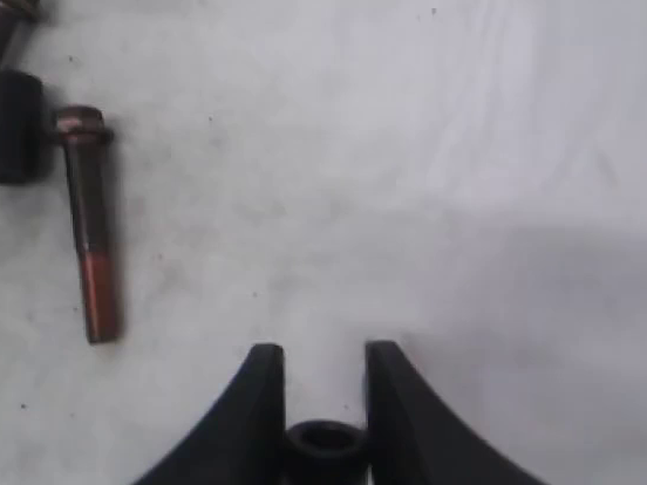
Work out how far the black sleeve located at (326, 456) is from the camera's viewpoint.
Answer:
~10.5 cm.
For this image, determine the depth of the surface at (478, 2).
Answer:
~19.7 cm.
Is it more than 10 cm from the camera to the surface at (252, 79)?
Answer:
Yep.
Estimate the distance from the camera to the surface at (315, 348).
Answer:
~18.1 cm.
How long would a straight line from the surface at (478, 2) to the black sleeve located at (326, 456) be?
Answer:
~16.1 cm.
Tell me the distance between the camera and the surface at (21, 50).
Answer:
~19.7 cm.
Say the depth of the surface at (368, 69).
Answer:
~19.4 cm.
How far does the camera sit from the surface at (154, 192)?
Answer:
~18.9 cm.
